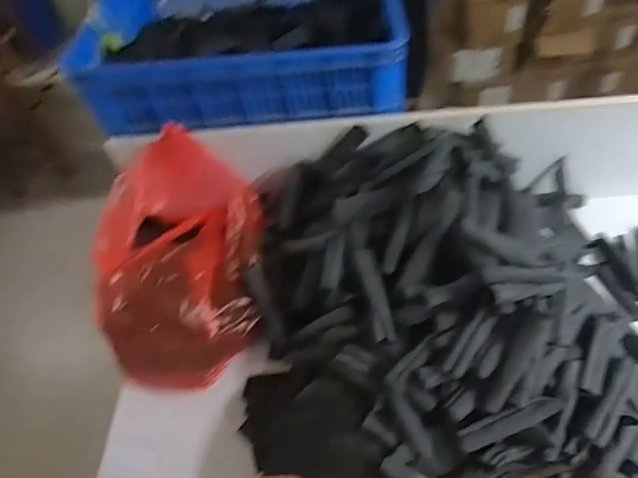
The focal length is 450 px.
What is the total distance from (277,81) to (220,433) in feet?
2.036

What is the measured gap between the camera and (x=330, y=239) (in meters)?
0.750

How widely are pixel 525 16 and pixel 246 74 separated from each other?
1.818 m

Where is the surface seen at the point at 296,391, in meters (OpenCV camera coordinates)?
(-0.035, 0.249, 0.721)

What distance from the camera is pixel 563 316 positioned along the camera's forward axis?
0.593 meters

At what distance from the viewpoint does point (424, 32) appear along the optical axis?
2.194 metres

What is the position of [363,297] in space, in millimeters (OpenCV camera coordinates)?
(71, 93, 693)

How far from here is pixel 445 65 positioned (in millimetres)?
2302

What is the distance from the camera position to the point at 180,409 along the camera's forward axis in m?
0.797

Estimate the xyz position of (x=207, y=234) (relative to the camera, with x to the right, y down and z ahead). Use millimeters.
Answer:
(-196, -3, 870)

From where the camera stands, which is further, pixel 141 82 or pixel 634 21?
pixel 634 21

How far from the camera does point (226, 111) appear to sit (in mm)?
920

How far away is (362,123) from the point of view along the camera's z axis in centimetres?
88.1

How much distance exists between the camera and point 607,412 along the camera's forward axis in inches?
21.74

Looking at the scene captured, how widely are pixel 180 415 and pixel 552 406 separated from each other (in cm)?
61.0

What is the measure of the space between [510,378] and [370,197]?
13.95 inches

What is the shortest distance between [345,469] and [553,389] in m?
0.324

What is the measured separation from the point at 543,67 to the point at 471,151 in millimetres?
1832

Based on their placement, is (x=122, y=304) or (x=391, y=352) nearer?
(x=391, y=352)

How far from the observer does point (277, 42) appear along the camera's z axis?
96.6 centimetres

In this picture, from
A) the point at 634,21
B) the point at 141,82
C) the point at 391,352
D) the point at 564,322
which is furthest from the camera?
the point at 634,21

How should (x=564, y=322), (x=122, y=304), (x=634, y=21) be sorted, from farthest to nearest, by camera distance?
(x=634, y=21), (x=122, y=304), (x=564, y=322)

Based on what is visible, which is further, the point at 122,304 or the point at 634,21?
the point at 634,21
